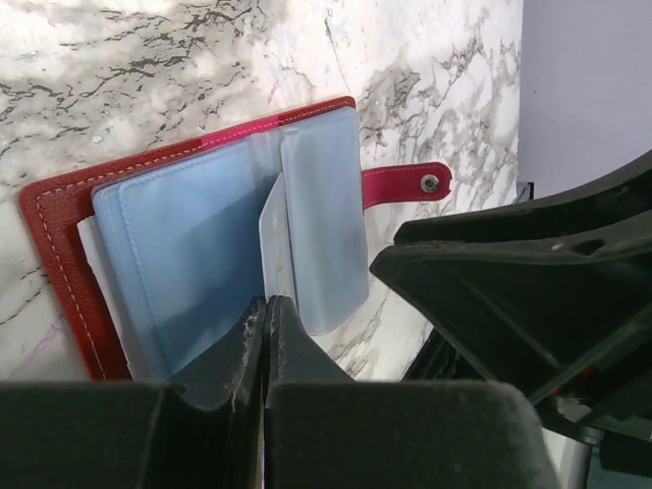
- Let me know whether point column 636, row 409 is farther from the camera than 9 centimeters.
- Yes.
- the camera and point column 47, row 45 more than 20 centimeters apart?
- No.
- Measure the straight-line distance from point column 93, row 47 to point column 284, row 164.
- 8.0 centimeters.
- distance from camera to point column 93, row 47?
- 11.4 centimeters.
